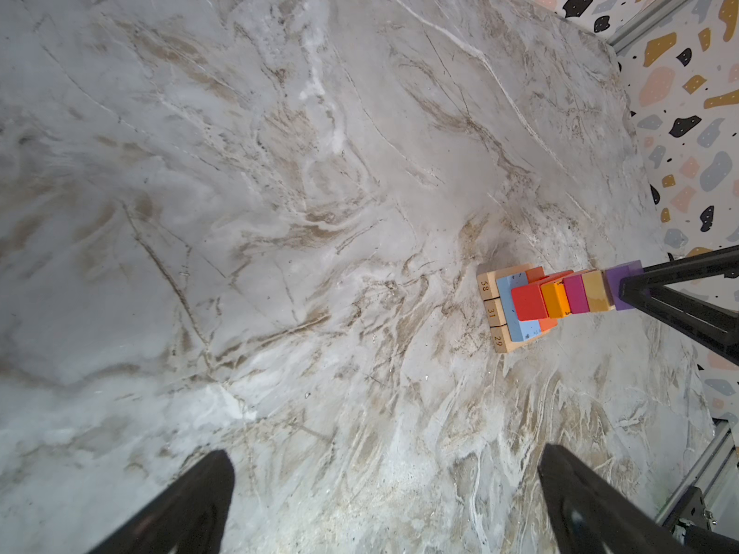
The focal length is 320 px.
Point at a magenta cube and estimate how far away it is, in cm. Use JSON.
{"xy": [576, 294], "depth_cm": 25.9}
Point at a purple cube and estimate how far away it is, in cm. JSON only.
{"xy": [617, 279], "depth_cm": 23.3}
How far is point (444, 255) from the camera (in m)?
0.306
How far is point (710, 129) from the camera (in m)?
0.571
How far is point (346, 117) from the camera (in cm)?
27.4
